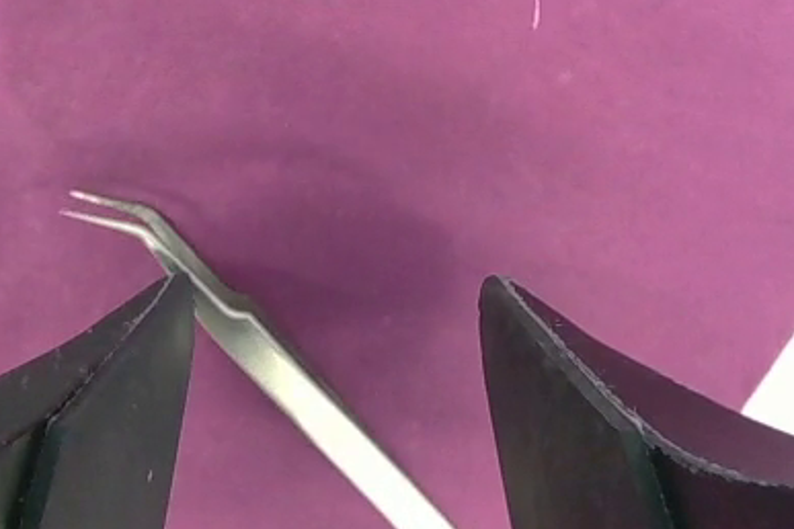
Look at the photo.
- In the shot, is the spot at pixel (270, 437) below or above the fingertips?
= below
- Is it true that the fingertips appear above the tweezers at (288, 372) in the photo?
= yes
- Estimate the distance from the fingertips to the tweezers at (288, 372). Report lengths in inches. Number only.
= 1.1
